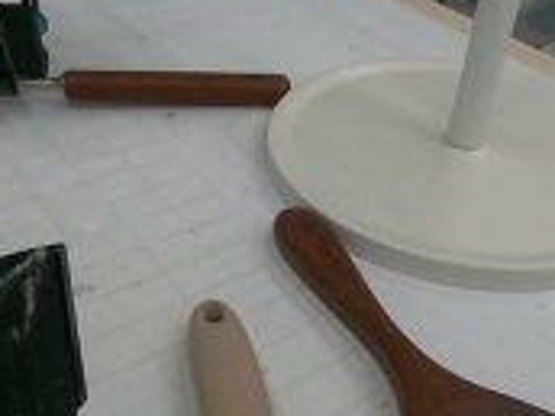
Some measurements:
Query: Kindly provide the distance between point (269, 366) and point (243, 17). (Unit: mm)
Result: The segment joining point (269, 366) and point (243, 17) has a length of 340 mm.
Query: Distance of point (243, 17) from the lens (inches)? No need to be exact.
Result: From the lens, point (243, 17) is about 21 in away.
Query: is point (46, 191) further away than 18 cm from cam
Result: Yes.
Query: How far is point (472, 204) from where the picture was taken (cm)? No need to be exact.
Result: The estimated depth of point (472, 204) from the camera is 32 cm.
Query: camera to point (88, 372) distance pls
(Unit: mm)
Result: The distance from the camera to point (88, 372) is 249 mm.
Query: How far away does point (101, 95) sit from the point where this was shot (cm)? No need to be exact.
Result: Point (101, 95) appears at a camera distance of 40 cm.
